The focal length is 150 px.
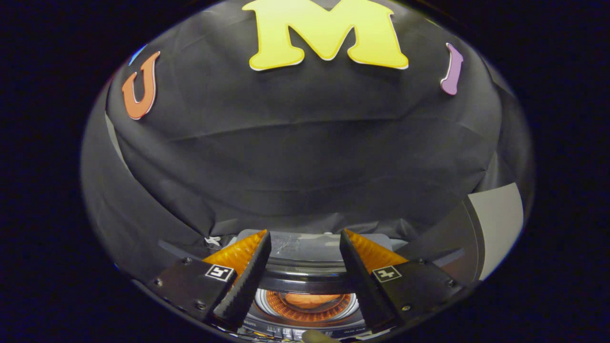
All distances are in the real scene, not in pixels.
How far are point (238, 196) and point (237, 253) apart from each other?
1.518ft

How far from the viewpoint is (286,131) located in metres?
0.328

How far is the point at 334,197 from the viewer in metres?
0.528

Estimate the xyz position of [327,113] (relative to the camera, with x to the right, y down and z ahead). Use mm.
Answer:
(38, -145, 297)

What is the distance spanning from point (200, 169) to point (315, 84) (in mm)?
442

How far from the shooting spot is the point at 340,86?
0.245m

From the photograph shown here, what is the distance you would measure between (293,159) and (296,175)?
0.230ft

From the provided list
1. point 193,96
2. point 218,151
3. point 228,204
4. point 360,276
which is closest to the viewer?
point 360,276

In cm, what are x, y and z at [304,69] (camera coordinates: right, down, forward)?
(-0.9, -21.2, 21.1)

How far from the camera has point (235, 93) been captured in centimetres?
23.5

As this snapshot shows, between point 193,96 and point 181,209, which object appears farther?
point 181,209

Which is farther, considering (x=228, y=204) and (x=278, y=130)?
(x=228, y=204)

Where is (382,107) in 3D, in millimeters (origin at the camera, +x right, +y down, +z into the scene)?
(164, -170, 286)

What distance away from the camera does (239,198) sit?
0.521 metres

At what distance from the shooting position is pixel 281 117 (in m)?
0.298

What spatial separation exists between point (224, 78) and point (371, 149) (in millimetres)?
408

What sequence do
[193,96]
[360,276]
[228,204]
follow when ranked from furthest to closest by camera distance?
1. [228,204]
2. [193,96]
3. [360,276]

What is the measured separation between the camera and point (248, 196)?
513 millimetres

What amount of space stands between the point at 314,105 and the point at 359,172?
0.274 m

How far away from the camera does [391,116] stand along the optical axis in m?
0.306

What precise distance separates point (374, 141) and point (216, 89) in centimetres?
40.2

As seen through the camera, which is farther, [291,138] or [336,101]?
[291,138]

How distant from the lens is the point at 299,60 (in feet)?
0.613
